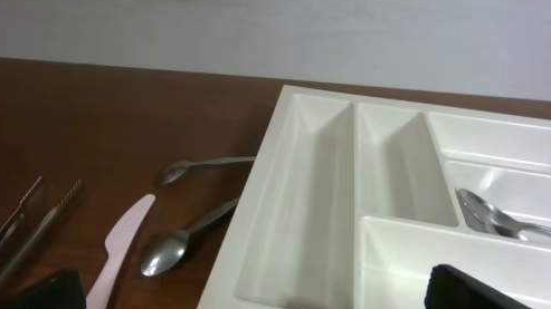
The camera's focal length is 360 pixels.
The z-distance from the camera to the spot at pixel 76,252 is 29.1 cm.
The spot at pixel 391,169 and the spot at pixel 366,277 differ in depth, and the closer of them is the spot at pixel 366,277.
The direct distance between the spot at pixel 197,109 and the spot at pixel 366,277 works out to 32.5 cm.
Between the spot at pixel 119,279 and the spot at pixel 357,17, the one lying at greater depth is the spot at pixel 357,17.
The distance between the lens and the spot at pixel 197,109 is 50.9 cm.
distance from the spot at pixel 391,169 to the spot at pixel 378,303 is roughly 18.4 cm
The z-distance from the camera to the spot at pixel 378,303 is 27.6 cm.
